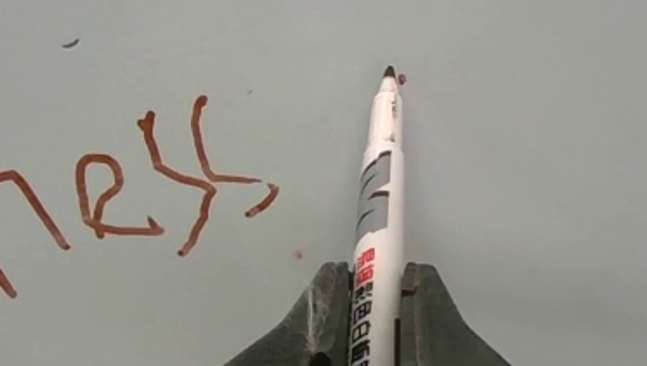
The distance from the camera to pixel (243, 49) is 19.2 cm.
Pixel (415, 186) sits 21.0 cm from the camera.
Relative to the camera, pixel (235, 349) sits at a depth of 22.0 cm.
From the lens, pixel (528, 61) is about 20.1 cm away.
